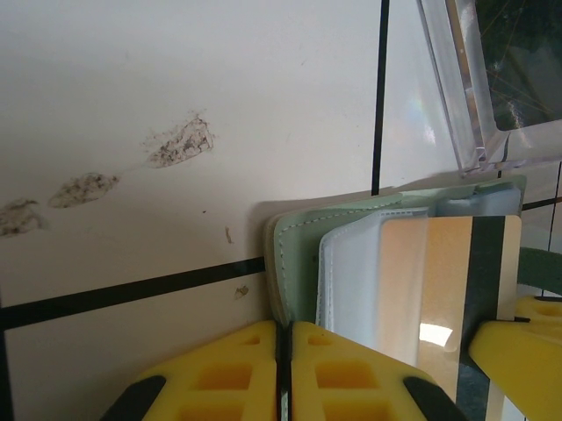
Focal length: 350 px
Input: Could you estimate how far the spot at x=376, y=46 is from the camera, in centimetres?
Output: 10.4 cm
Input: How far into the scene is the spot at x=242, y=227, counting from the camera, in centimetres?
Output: 8.4 cm
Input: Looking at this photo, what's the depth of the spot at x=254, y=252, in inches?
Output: 3.4 in
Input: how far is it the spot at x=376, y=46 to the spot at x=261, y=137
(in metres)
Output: 0.051 m
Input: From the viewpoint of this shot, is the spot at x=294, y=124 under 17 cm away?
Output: yes
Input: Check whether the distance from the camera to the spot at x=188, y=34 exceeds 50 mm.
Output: yes
